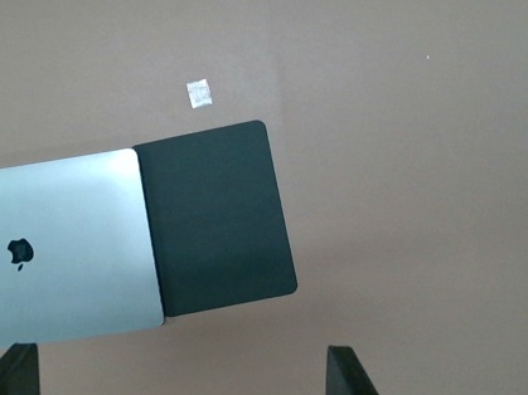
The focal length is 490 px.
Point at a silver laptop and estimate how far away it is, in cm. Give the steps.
Position in the image: (27, 254)
Edges: (11, 167), (38, 341)
Span in pixels = sqrt((38 - 11)^2 + (341 - 167)^2) = 176 px
True span ≈ 20.6 cm
Depth = focal length * true span / span in pixels = 490 * 20.6 / 176 = 57.4 cm
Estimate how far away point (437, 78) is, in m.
0.557
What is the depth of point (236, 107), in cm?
56.6
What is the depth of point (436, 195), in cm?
56.1
